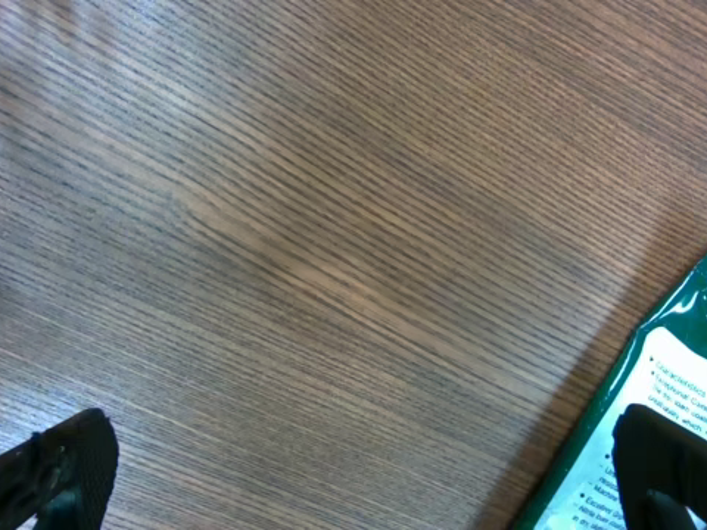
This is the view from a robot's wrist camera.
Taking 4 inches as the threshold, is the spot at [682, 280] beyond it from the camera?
Yes.
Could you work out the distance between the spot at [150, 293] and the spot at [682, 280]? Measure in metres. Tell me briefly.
Straight-line distance, the spot at [150, 293] to the spot at [682, 280]: 0.177 metres.
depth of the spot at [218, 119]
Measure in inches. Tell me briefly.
The range from the camera to the spot at [218, 119] is 5.7 inches.
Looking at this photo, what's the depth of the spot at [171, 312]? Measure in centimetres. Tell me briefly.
The spot at [171, 312] lies at roughly 15.0 centimetres from the camera.
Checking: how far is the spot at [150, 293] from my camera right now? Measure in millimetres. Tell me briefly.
Relative to the camera, the spot at [150, 293] sits at a depth of 149 millimetres.
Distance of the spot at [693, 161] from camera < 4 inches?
No.
